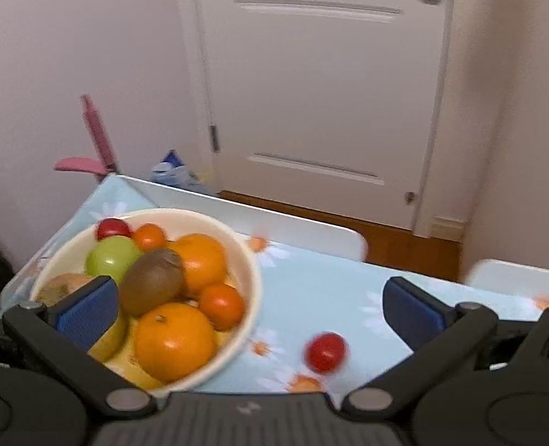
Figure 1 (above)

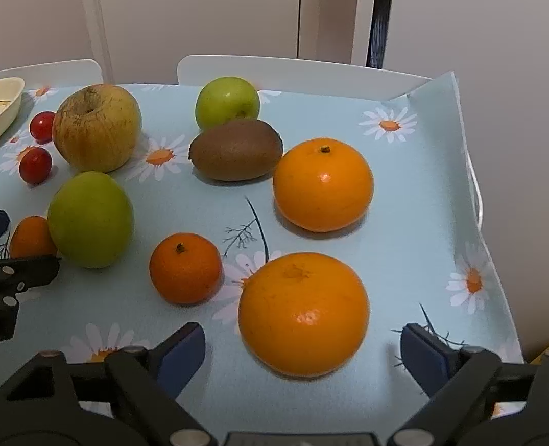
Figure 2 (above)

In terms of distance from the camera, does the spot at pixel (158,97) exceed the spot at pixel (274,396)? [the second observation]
Yep
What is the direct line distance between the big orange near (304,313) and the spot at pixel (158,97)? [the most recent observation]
Measured in 3D, the distance from the big orange near (304,313) to the spot at pixel (158,97) is 31.6 cm.
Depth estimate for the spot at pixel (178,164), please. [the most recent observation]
The spot at pixel (178,164) has a depth from the camera of 29.7 cm.
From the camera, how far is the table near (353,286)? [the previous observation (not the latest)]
The range from the camera to the table near (353,286) is 36.8 cm.
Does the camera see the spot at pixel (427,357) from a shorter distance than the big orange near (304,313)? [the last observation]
Yep
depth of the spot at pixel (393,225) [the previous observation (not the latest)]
The camera is separated from the spot at pixel (393,225) by 149.7 cm.
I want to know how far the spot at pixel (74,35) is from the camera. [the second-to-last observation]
Looking through the camera, the spot at pixel (74,35) is about 83.1 cm away.
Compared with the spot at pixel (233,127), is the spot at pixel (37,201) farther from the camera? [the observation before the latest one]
Nope
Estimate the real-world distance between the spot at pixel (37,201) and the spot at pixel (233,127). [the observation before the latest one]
The distance from the spot at pixel (37,201) to the spot at pixel (233,127) is 78.2 cm.
